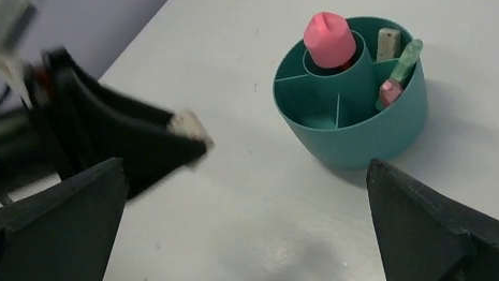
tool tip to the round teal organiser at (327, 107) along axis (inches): 8
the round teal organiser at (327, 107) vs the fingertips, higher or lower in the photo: higher
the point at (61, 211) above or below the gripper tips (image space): below
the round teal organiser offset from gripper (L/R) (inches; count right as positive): +3
